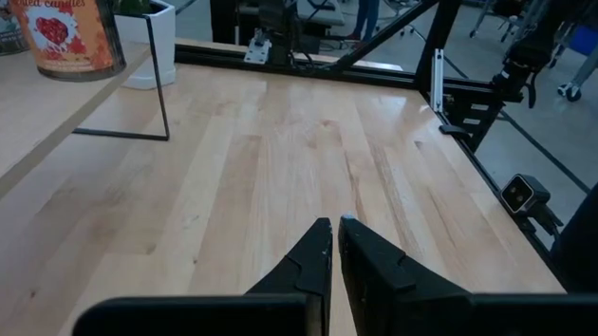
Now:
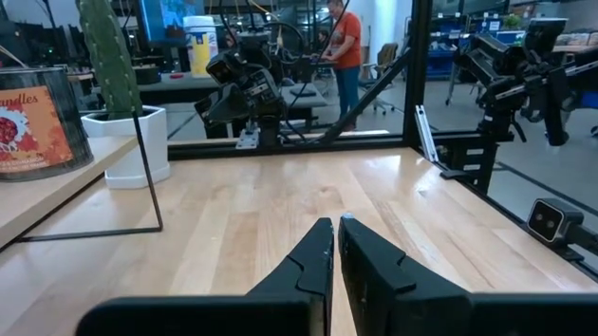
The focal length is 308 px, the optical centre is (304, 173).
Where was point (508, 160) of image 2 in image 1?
[511, 112]
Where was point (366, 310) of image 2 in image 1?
on the gripper
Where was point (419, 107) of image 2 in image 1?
[438, 51]
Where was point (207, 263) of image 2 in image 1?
[210, 180]
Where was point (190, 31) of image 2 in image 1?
out of view
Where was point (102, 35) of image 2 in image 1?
out of view
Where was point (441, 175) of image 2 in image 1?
[440, 128]
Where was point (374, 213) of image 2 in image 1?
[369, 156]
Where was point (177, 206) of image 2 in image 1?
[182, 116]
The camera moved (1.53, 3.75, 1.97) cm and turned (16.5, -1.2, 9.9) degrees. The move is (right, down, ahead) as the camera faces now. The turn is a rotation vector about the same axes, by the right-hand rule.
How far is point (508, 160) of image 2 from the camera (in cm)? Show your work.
Same point in image 1: (511, 112)
Lens distortion: small
With the camera's turn undone = (511, 112) rotated by (-16.5, 1.2, -9.9) degrees = (508, 166)
Parallax in y = 166 - 160 = 6 px, too small to triangulate
Estimated depth ≈ 316.0 cm
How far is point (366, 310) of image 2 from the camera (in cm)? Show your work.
Same point in image 1: it moves with the camera, so can't triangulate
Estimated depth ≈ 7.5 cm
